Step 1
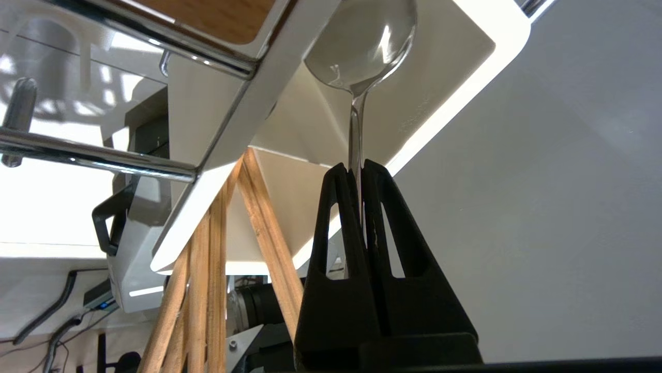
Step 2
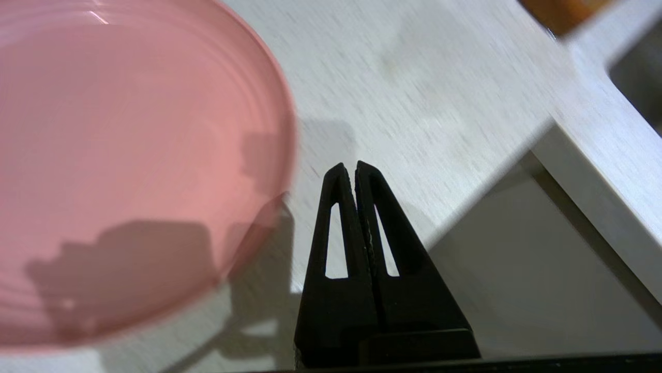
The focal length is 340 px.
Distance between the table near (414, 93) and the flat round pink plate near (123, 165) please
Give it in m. 0.198 m
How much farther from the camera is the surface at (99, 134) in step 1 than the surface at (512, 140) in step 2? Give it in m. 0.441 m
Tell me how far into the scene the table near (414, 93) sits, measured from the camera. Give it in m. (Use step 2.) 0.253 m
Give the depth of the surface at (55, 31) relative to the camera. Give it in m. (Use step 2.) 0.188 m
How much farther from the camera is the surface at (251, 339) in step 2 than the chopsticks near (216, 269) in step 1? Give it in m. 0.034 m
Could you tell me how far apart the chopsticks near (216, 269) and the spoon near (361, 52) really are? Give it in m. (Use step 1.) 0.106 m
